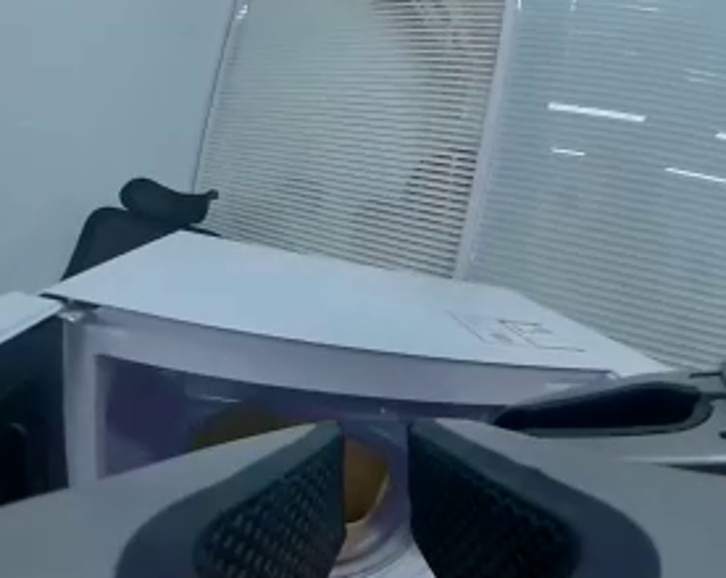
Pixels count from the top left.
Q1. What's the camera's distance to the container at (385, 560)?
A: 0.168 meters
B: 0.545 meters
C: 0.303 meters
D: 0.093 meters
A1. C: 0.303 meters

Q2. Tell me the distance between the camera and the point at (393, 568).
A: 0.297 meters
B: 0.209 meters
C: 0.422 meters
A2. A: 0.297 meters

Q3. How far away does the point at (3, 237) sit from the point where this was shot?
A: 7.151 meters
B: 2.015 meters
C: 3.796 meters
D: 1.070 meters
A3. D: 1.070 meters

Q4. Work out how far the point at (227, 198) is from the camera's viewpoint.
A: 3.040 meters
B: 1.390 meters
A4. B: 1.390 meters

